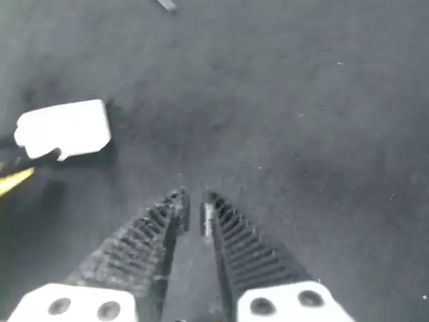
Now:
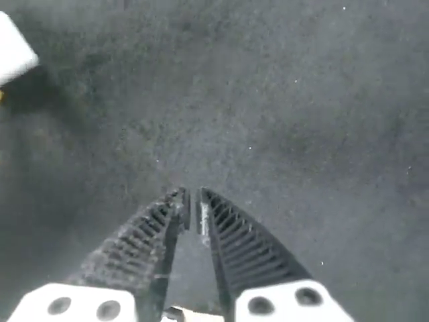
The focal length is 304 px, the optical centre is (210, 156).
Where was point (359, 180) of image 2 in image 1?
[351, 202]
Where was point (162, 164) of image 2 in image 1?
[183, 177]
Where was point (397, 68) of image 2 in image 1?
[380, 110]
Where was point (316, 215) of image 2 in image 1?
[314, 233]
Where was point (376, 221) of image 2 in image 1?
[366, 242]
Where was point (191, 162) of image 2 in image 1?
[208, 177]
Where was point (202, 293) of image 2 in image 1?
[207, 305]
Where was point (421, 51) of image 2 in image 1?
[399, 99]
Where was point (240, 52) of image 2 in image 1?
[256, 89]
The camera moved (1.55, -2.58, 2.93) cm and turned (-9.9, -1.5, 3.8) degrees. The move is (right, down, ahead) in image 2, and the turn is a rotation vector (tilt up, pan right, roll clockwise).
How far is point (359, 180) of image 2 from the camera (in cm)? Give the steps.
Same point in image 1: (351, 202)
Lens distortion: small
Without the rotation = (351, 202) rotated by (9.9, 1.5, -3.8) degrees = (361, 140)
Parallax in y = 140 - 180 = -40 px
Pixels from centre = 140 - 156 = -16 px
Depth = (focal length · move down - pixels from centre · move ahead) / parallax = (304 · (-2.58) - (-16) · 2.93) / (-40) = (-784.32 - (-46.88)) / (-40) = -737.44 / (-40) = 18.4 cm
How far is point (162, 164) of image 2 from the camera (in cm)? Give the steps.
Same point in image 1: (183, 177)
Lens distortion: small
Without the rotation = (183, 177) rotated by (9.9, 1.5, -3.8) degrees = (191, 126)
Parallax in y = 126 - 164 = -38 px
Pixels from centre = 126 - 156 = -30 px
Depth = (focal length · move down - pixels from centre · move ahead) / parallax = (304 · (-2.58) - (-30) · 2.93) / (-38) = (-784.32 - (-87.9)) / (-38) = -696.42 / (-38) = 18.3 cm
